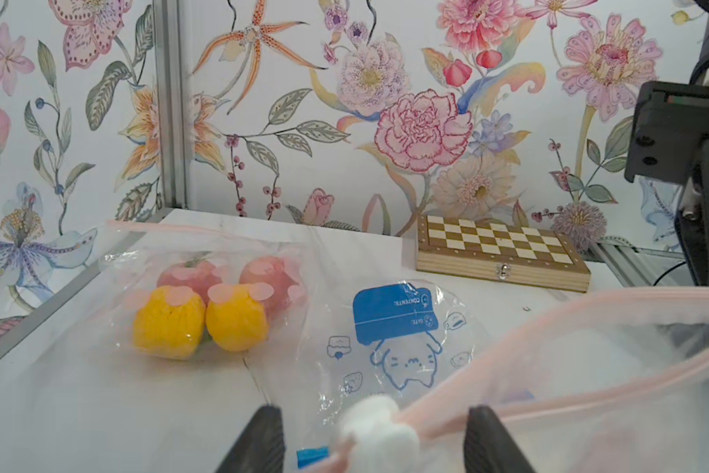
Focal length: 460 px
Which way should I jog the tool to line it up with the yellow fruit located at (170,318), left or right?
left
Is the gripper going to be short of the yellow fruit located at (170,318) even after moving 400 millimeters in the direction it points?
No.
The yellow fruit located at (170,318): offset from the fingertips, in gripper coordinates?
187 millimeters left / 210 millimeters down / 257 millimeters forward.
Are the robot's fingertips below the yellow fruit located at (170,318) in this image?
Yes.
